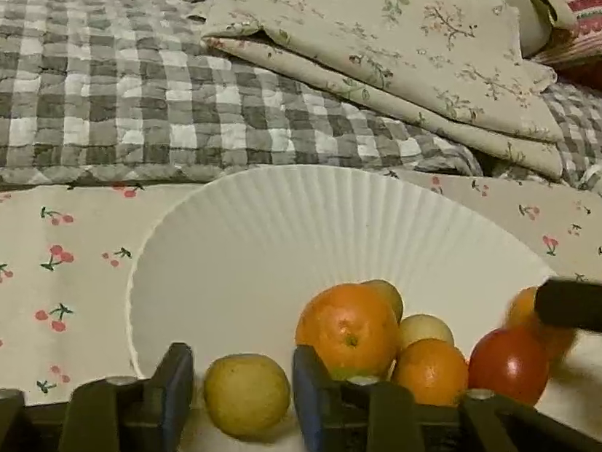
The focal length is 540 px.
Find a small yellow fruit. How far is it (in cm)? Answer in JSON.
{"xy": [244, 388], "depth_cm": 14.4}
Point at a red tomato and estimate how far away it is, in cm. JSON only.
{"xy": [507, 362], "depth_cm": 18.8}
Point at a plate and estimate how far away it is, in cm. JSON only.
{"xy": [223, 277], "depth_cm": 22.9}
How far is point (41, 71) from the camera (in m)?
0.304
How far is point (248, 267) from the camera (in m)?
0.241
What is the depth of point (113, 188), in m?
0.296
